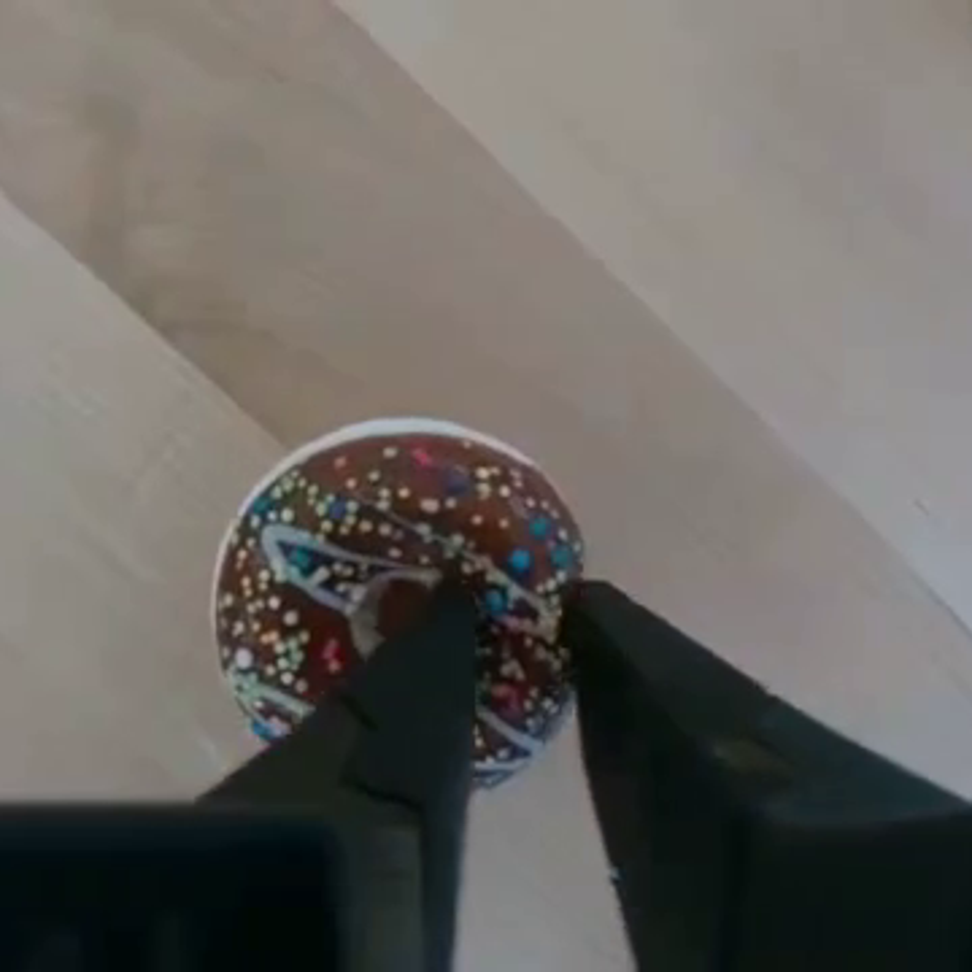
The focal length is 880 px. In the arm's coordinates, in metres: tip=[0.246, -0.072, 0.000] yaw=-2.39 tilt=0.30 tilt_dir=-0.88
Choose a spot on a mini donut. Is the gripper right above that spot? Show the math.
Mini donut: pixel (403, 500)
Where the gripper would land: (535, 631)
Error right in the picture ≈ -0.016 m
Error up in the picture ≈ 0.016 m
Picture right, in the arm's axes = (cos(yaw), sin(yaw)) = (cos(-2.39), sin(-2.39)) = (-0.731, -0.683)
Picture up, in the arm's axes = (-sin(yaw), cos(yaw)) = (0.683, -0.731)
Move = error right * picture right + error up * picture up = -0.016 * (-0.731, -0.683) + 0.016 * (0.683, -0.731) = (0.023, -0.001) m
New position = tip + move = (0.246, -0.072) + (0.023, -0.001) = (0.269, -0.073) m
Length of the move = sqrt(0.023^2 + (-0.001)^2) = 0.023 m
Lined up (within 0.02 m)? 0.023 >= 0.02, so no
